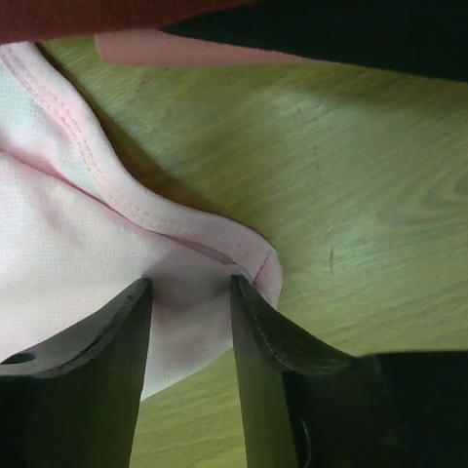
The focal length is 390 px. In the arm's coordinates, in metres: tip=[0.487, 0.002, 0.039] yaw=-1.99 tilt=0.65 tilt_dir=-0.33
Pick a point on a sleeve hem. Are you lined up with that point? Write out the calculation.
Sleeve hem: at (190, 283)
Going straight down, the gripper lands at: (191, 282)
Gap right in the image: about -0.001 m
Gap up in the image: about 0.000 m
Image right, in the arm's axes = (cos(yaw), sin(yaw)) = (cos(-1.99), sin(-1.99)) = (-0.407, -0.913)
Image up, in the arm's axes = (-sin(yaw), cos(yaw)) = (0.913, -0.407)
Move = gap right * image right + gap up * image up = -0.001 * (-0.407, -0.913) + 0.000 * (0.913, -0.407) = (0.000, 0.001) m
New position = tip + move = (0.487, 0.002) + (0.000, 0.001) = (0.487, 0.003) m
Distance to move = sqrt(0.000^2 + 0.001^2) = 0.001 m
Lined up (within 0.02 m)? 0.001 < 0.02, so yes
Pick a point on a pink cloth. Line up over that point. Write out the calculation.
Pink cloth: at (36, 244)
Going straight down, the gripper lands at: (191, 282)
Gap right in the image: about -0.062 m
Gap up in the image: about 0.015 m
Image right, in the arm's axes = (cos(yaw), sin(yaw)) = (cos(-1.99), sin(-1.99)) = (-0.407, -0.913)
Image up, in the arm's axes = (-sin(yaw), cos(yaw)) = (0.913, -0.407)
Move = gap right * image right + gap up * image up = -0.062 * (-0.407, -0.913) + 0.015 * (0.913, -0.407) = (0.039, 0.051) m
New position = tip + move = (0.487, 0.002) + (0.039, 0.051) = (0.526, 0.053) m
Distance to move = sqrt(0.039^2 + 0.051^2) = 0.064 m
Already lined up (within 0.02 m)? 0.064 >= 0.02, so no
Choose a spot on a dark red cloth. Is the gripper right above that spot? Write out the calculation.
Dark red cloth: at (36, 19)
Going straight down, the gripper lands at: (191, 282)
Gap right in the image: about -0.026 m
Gap up in the image: about 0.079 m
Image right, in the arm's axes = (cos(yaw), sin(yaw)) = (cos(-1.99), sin(-1.99)) = (-0.407, -0.913)
Image up, in the arm's axes = (-sin(yaw), cos(yaw)) = (0.913, -0.407)
Move = gap right * image right + gap up * image up = -0.026 * (-0.407, -0.913) + 0.079 * (0.913, -0.407) = (0.083, -0.008) m
New position = tip + move = (0.487, 0.002) + (0.083, -0.008) = (0.570, -0.006) m
Distance to move = sqrt(0.083^2 + (-0.008)^2) = 0.083 m
Lined up (within 0.02 m)? 0.083 >= 0.02, so no
